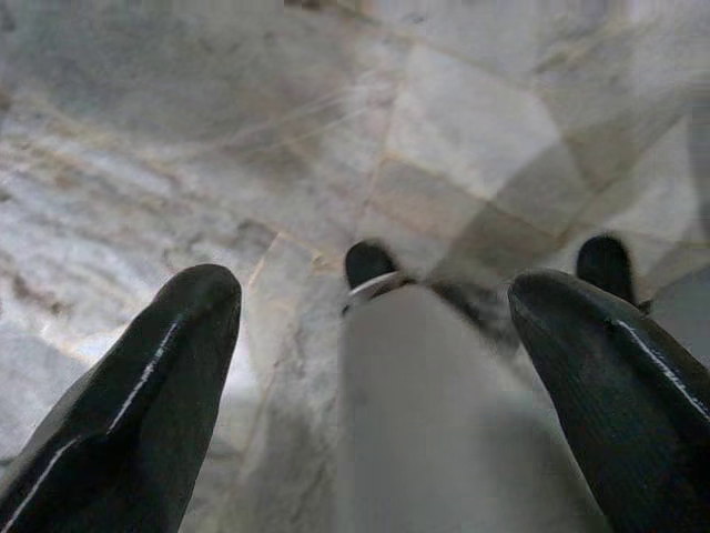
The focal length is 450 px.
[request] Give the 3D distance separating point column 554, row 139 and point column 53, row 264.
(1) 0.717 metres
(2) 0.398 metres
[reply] 1
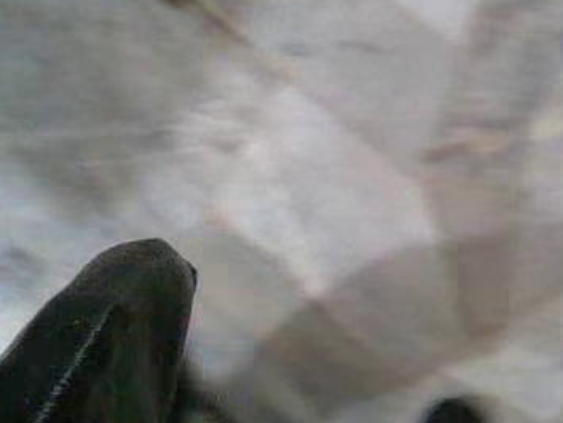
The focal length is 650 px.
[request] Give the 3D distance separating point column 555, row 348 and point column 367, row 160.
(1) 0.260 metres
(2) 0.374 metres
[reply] 1
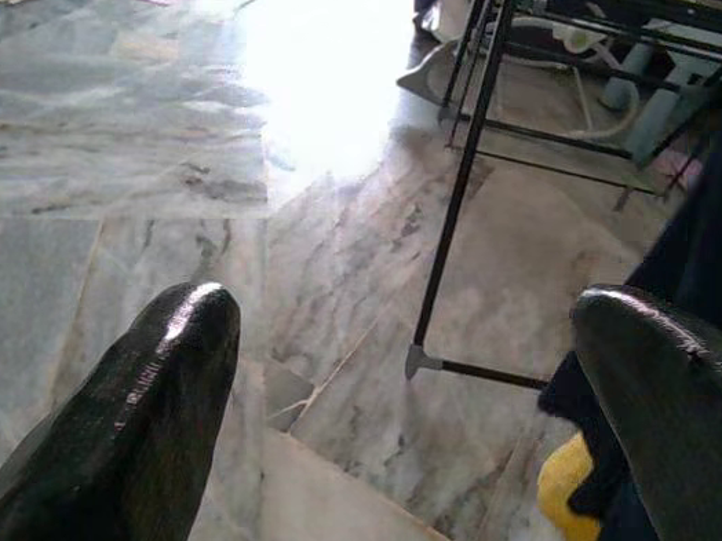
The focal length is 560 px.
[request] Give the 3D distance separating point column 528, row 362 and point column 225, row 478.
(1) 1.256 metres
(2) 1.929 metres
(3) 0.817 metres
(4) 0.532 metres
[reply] 4
